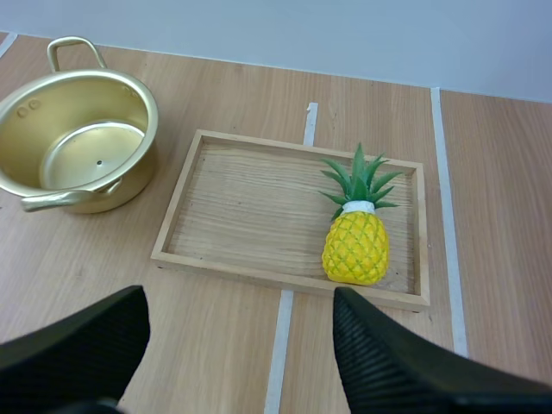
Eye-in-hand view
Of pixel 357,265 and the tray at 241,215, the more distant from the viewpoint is the tray at 241,215.
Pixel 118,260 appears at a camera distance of 33.5 cm.
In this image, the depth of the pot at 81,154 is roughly 38.2 cm.
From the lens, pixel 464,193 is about 38.1 cm away.
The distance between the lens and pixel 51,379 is 6.9 cm.
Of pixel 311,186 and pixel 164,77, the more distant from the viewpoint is pixel 164,77.
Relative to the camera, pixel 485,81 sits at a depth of 43.7 cm.
